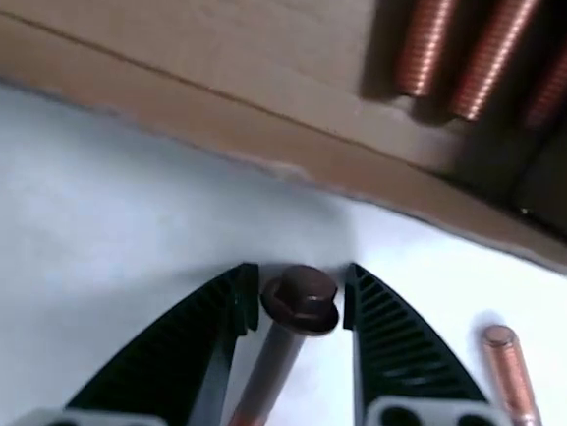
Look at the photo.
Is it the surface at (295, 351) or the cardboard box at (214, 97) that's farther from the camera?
The surface at (295, 351).
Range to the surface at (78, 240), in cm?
That's 12.2 cm.
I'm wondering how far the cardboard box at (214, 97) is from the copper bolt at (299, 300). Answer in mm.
It's about 54 mm.
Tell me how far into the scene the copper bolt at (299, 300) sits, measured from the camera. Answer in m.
I'd estimate 0.114 m.
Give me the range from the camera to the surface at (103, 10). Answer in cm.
Depth: 9.9 cm.
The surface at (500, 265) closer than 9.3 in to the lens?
yes
